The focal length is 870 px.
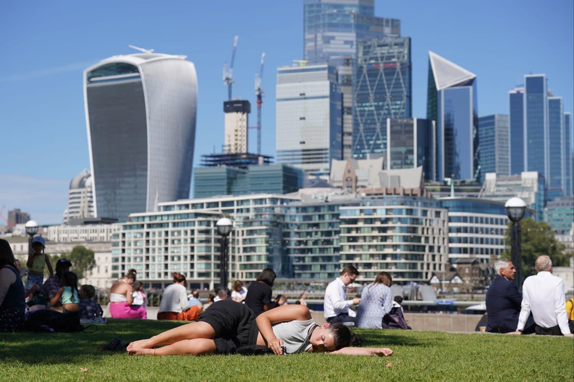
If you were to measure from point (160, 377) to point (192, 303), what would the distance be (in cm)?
1904

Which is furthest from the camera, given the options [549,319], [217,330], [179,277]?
[179,277]

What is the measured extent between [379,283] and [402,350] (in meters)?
6.67

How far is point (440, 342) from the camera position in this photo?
15633 millimetres

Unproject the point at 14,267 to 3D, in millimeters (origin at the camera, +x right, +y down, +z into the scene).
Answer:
(-4451, 1243, 14188)

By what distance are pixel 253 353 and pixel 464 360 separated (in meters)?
3.08

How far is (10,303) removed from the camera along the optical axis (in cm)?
1448

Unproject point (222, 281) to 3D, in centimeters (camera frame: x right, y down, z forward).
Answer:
(-276, 387, 3694)

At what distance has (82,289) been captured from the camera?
20.2 m

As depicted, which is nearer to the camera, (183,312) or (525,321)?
(525,321)

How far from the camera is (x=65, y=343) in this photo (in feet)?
42.9

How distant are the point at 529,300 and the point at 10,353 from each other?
34.3ft

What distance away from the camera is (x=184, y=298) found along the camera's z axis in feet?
77.0

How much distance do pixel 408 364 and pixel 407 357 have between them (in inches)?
40.6

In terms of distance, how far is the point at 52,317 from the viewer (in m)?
15.2

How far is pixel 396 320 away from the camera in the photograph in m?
20.9

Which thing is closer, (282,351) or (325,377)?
(325,377)

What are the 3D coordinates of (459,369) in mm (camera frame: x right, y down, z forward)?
(2183, 2259, 10992)

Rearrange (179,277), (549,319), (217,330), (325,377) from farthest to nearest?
(179,277) → (549,319) → (217,330) → (325,377)

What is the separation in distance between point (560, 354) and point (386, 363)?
4473mm

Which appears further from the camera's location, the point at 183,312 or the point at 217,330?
the point at 183,312

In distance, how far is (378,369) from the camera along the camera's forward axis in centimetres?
1041

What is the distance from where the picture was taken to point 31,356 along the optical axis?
1127cm
